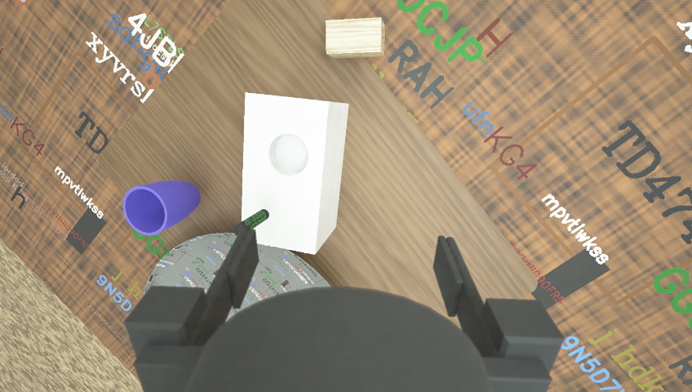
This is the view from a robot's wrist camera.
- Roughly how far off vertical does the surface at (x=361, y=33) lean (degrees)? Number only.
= 90
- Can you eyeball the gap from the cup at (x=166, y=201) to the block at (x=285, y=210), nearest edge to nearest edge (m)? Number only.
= 0.078
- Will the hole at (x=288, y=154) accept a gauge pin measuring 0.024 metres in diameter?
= Yes.
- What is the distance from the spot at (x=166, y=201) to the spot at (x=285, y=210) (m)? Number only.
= 0.122
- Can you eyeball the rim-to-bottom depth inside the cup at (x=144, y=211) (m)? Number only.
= 0.060
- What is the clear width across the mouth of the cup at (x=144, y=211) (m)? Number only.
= 0.042
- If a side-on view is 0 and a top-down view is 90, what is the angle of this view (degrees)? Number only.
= 72
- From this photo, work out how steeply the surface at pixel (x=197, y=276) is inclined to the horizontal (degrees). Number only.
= 0
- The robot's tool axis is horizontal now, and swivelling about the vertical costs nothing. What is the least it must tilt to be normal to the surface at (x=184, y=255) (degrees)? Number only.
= 58
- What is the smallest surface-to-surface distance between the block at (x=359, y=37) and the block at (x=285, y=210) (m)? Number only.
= 0.038
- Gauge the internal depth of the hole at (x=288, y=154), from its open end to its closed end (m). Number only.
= 0.014
